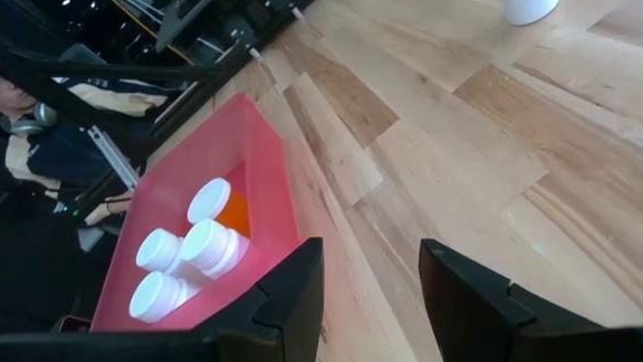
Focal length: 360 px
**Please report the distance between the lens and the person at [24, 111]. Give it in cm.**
142.0 centimeters

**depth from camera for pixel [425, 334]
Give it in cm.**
20.3 centimeters

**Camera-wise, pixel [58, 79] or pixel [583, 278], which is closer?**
Pixel [583, 278]

